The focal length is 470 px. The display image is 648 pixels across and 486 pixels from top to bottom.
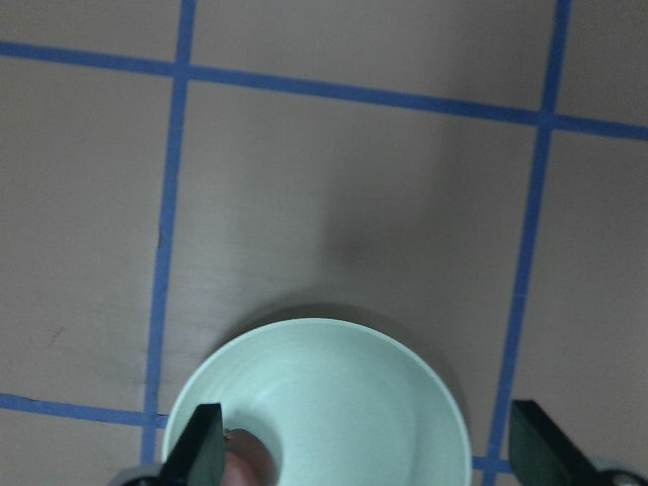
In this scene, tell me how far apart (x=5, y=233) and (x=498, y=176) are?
33.3cm

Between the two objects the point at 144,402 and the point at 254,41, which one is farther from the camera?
the point at 144,402

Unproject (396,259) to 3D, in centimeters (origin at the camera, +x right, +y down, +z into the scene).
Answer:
(4.6, 1.2, 31.5)

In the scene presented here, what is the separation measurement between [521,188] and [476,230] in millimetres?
40

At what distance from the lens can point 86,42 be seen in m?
0.30

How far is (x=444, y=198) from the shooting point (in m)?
0.31

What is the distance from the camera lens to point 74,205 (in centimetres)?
31.3

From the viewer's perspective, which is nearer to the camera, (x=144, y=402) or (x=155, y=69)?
(x=155, y=69)

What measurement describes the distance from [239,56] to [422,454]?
0.29 metres

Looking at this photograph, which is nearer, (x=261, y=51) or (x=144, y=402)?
(x=261, y=51)

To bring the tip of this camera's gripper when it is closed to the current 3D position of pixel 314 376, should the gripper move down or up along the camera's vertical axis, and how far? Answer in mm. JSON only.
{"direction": "down", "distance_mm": 33}

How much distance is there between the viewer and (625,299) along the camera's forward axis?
0.32 m

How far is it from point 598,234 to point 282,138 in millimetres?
220

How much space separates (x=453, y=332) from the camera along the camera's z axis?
319 mm

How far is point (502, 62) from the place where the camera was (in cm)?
30.3

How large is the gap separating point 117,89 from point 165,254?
11.2 cm

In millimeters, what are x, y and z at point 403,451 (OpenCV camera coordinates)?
(52, 144, 323)

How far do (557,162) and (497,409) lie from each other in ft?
0.57

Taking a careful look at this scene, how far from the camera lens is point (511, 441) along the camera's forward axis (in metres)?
0.14

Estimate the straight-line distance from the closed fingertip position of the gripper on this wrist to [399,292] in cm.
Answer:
16.3

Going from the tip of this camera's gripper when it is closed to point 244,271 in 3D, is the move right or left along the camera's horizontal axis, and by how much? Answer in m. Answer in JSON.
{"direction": "left", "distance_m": 0.069}

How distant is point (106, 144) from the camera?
0.31 m

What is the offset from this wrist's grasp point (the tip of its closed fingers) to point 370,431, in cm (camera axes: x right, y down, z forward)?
(1.7, 7.2, 16.2)

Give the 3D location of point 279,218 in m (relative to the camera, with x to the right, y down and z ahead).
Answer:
(-0.032, -0.016, 0.313)

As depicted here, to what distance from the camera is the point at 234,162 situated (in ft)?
1.02
